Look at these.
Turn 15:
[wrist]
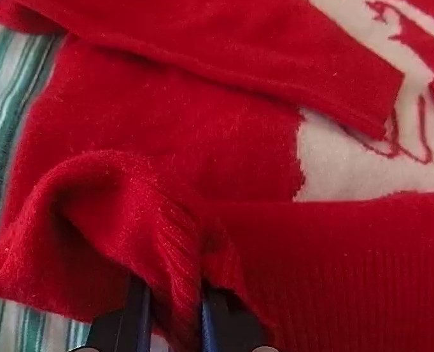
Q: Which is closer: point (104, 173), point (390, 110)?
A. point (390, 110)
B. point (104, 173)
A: B. point (104, 173)
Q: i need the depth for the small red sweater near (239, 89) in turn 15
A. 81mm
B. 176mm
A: B. 176mm
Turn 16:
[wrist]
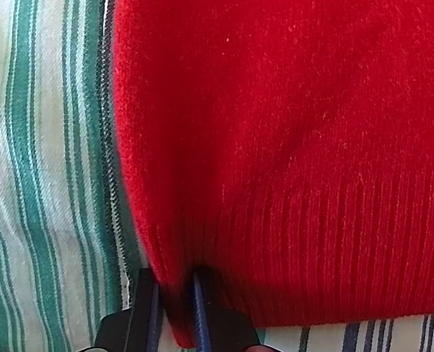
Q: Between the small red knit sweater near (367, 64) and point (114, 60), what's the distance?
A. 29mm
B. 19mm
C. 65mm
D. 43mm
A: C. 65mm
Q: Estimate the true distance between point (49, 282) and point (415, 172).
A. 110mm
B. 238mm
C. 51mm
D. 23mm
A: A. 110mm
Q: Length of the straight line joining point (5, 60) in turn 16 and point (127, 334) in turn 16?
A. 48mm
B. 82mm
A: B. 82mm
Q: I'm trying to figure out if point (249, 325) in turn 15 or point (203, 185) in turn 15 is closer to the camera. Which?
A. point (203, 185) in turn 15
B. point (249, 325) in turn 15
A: B. point (249, 325) in turn 15
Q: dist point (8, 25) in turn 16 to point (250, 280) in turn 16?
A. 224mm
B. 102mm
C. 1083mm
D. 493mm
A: B. 102mm
